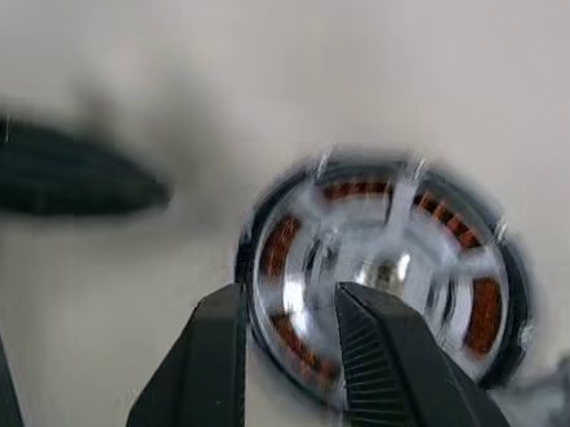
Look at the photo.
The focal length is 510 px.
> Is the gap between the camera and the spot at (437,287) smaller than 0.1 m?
nope
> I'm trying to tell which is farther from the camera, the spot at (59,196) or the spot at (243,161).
The spot at (243,161) is deeper.
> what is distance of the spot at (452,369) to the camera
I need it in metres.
Depth: 0.071 m.
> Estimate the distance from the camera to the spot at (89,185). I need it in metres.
Its depth is about 0.145 m.
